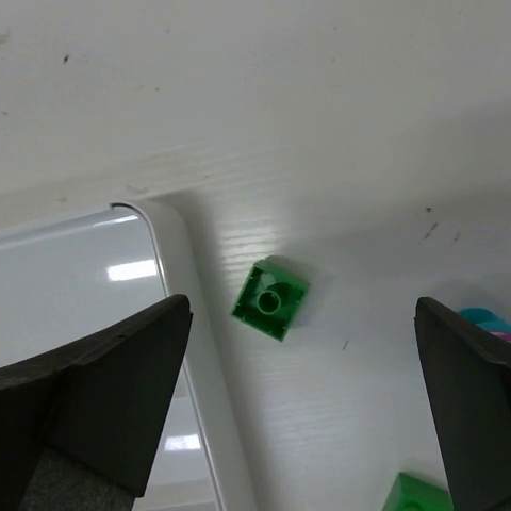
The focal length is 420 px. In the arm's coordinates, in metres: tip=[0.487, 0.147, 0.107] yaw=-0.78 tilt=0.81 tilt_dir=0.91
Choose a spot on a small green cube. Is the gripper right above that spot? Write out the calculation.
Small green cube: pixel (273, 293)
Spot straight below the gripper: (327, 276)
Gap right in the image ≈ -0.029 m
Gap up in the image ≈ -0.009 m
Image right, in the arm's axes = (cos(yaw), sin(yaw)) = (cos(-0.78), sin(-0.78)) = (0.711, -0.703)
Image up, in the arm's axes = (-sin(yaw), cos(yaw)) = (0.703, 0.711)
Move = gap right · image right + gap up · image up = -0.029 · (0.711, -0.703) + (-0.009) · (0.703, 0.711) = (-0.027, 0.014) m
New position = tip + move = (0.487, 0.147) + (-0.027, 0.014) = (0.460, 0.161) m
Length of the move = √((-0.027)² + 0.014²) = 0.030 m
Lined up (within 0.02 m)? 0.030 ≥ 0.02, so no
